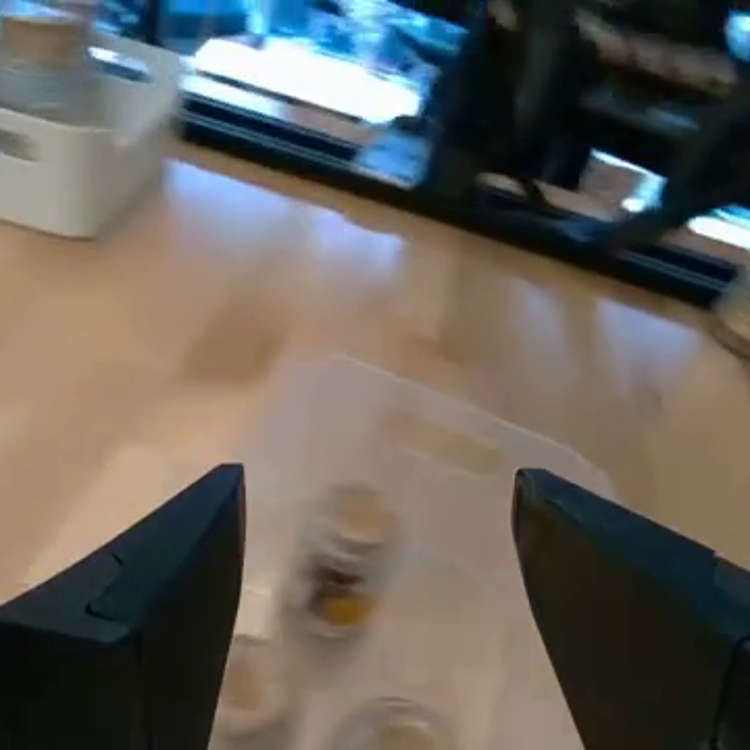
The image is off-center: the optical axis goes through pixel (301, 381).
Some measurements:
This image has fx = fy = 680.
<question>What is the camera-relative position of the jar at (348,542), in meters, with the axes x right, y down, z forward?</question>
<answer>(0.017, 0.058, 0.245)</answer>
